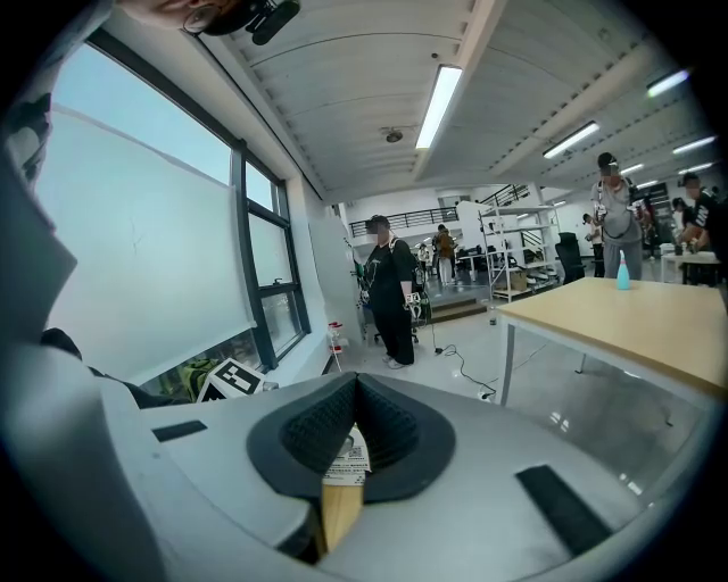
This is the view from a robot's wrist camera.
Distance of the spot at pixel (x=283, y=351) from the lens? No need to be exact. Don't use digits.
one hundred fifty-four centimetres

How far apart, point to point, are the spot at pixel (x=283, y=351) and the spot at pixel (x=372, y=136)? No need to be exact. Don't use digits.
two hundred eighty-one centimetres

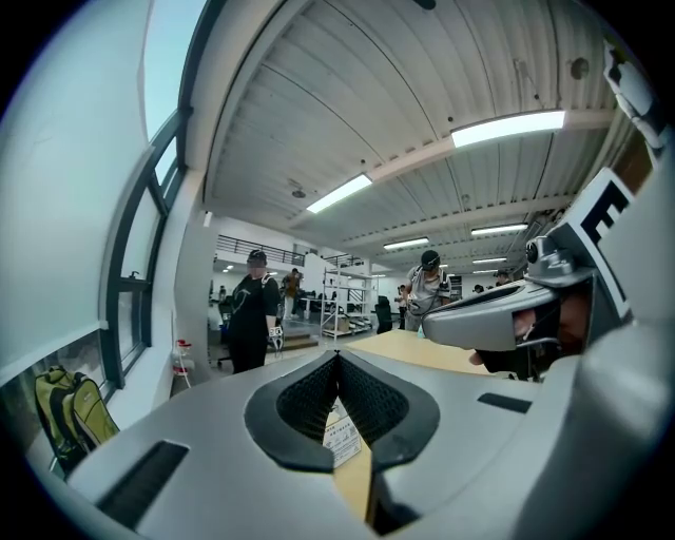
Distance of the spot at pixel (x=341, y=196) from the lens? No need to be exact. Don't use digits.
two hundred three centimetres

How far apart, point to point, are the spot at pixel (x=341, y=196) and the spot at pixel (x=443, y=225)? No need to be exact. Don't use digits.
two hundred thirty centimetres

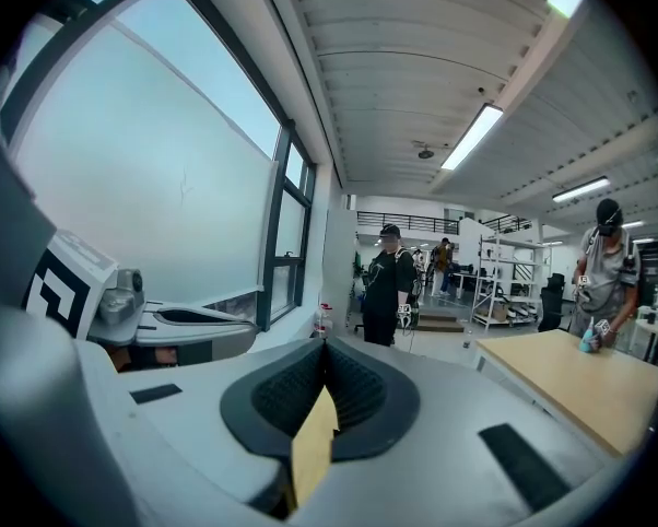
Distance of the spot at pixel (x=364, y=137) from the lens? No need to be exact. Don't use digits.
one hundred eighty-nine centimetres

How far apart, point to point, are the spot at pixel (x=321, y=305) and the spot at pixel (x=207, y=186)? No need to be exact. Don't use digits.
one hundred seventy-seven centimetres

